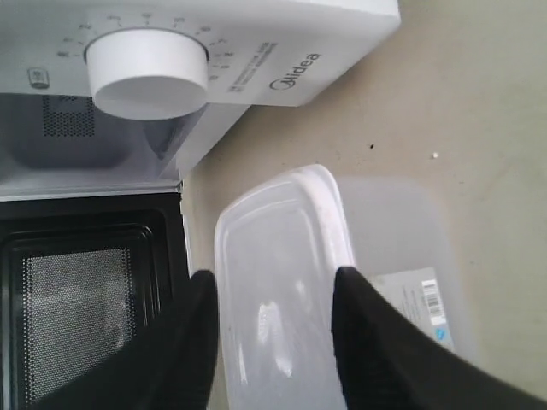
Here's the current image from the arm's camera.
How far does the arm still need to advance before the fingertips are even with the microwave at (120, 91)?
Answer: 2.3 inches.
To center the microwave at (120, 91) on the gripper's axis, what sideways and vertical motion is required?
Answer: 2.1 inches to the left and 2.0 inches up.
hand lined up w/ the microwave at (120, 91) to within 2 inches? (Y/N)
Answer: N.
